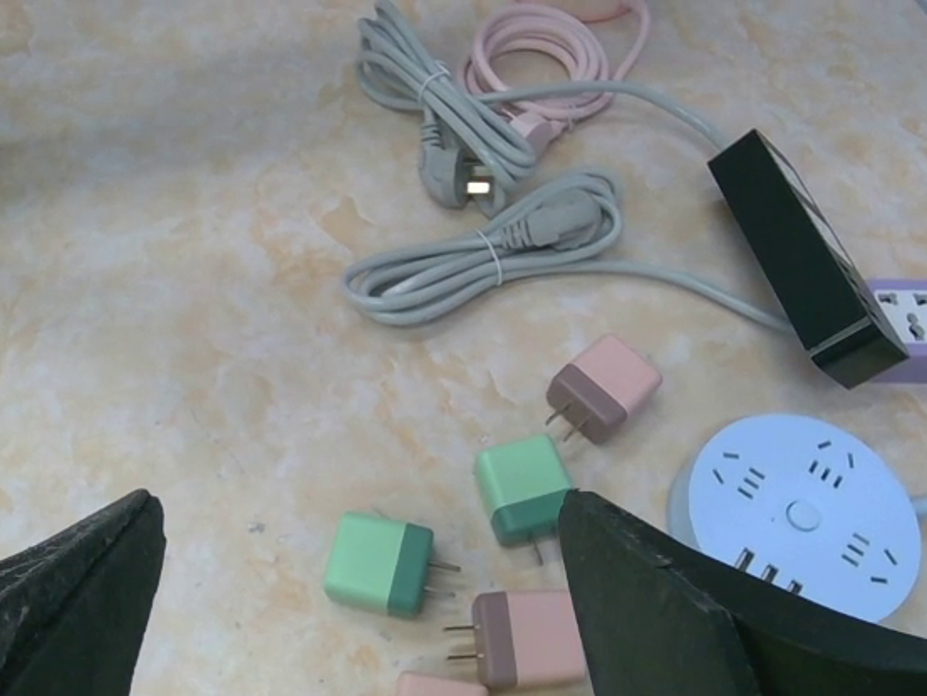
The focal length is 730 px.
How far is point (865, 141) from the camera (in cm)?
48.0
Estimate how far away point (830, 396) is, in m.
0.399
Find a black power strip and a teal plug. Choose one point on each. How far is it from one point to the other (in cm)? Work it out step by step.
Black power strip: at (852, 342), depth ≈ 34.5 cm
Teal plug: at (520, 473), depth ≈ 35.4 cm
Offset in the image plane ≈ 17.0 cm
Depth offset = 35.4 - 34.5 = 0.9 cm
Straight-line distance = √(offset in the image plane² + depth offset²) = √(17.0² + 0.9²) = 17.0 cm
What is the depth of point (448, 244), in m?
0.420
